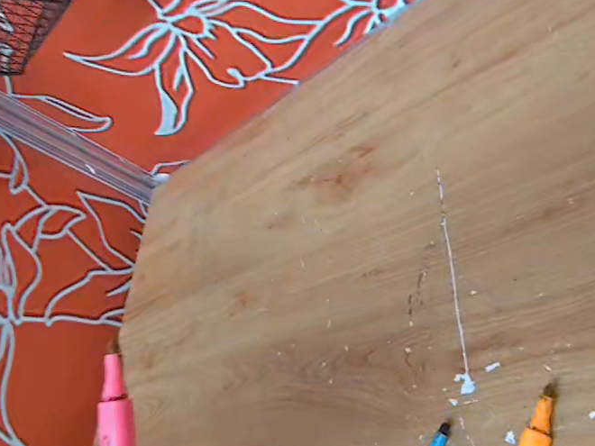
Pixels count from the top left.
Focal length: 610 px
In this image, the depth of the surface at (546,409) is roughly 0.34 meters.
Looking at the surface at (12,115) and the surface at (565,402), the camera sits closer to the surface at (565,402).
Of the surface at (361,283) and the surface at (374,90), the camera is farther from the surface at (374,90).
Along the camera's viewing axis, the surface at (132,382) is 0.76 meters out.
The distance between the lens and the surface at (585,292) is 0.36 meters.
